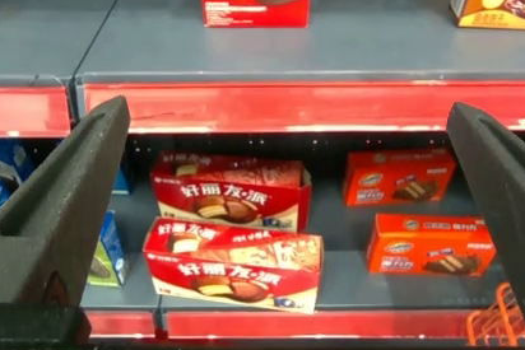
What's the real length of the waffle box at pixel <222, 264>, longest dimension? I need it in cm. 24.1
i need the depth for the waffle box at pixel <222, 264>
I need it in cm. 56.1
